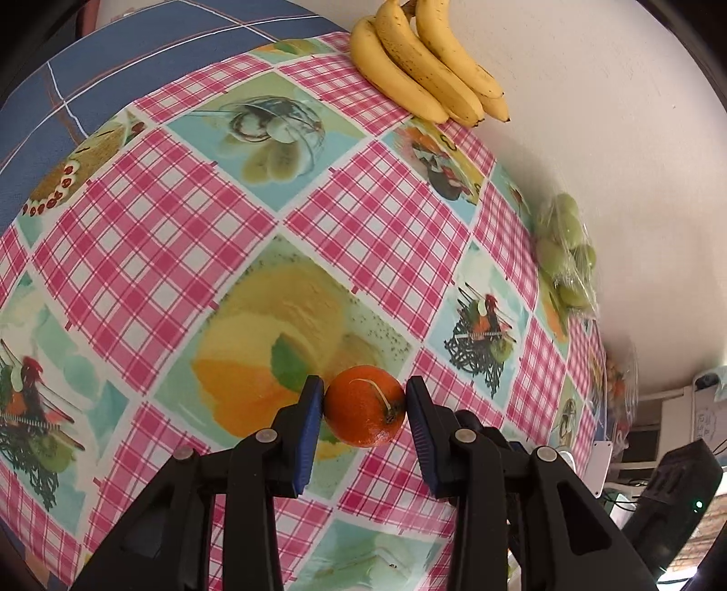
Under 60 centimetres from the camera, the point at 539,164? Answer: yep
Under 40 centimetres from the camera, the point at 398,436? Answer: yep
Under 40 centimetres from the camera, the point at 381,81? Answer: yep
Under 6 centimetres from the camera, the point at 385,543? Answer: nope
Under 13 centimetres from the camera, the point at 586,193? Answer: nope
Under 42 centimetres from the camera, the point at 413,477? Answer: yep
